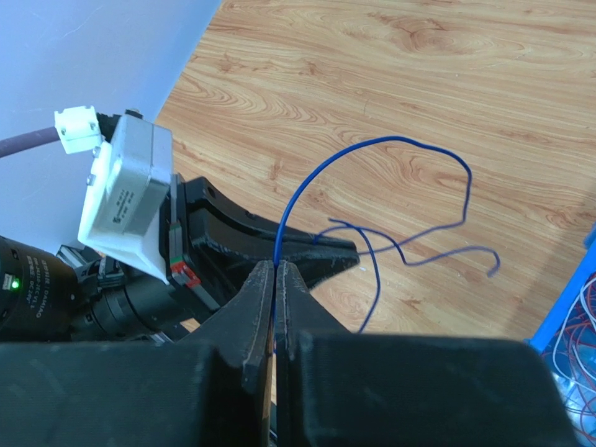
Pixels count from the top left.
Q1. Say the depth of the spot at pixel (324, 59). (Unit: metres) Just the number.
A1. 0.649

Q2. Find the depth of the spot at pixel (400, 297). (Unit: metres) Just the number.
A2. 0.499

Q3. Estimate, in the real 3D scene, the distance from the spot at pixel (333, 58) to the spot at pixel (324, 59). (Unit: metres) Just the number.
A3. 0.015

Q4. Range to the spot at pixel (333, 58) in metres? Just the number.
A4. 0.643

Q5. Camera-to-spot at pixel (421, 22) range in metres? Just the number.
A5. 0.593

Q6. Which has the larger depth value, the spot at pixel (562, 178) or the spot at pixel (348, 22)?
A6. spot at pixel (348, 22)

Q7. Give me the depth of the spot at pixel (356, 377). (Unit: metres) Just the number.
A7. 0.033

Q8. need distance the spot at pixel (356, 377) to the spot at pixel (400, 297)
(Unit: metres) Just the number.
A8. 0.488

